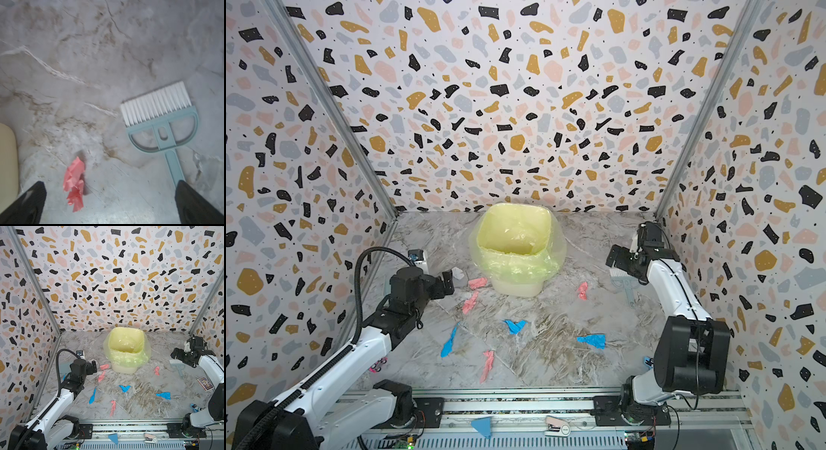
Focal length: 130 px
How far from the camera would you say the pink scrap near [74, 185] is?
23.5 cm.

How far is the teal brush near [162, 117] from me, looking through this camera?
21.3 cm.

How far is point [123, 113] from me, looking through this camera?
23.2 cm.

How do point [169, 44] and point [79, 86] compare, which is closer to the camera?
Point [169, 44].

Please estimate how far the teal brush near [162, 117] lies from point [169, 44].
11.1 cm.

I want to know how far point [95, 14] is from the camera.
25.8 cm.

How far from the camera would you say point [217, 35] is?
20.0 cm.

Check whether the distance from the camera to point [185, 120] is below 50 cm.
Yes.

